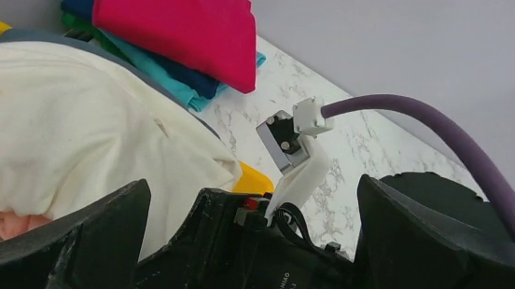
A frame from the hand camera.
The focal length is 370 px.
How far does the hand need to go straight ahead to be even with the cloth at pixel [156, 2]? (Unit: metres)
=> Roughly 0.361 m
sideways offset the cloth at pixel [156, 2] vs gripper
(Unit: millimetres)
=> Left: 127 mm
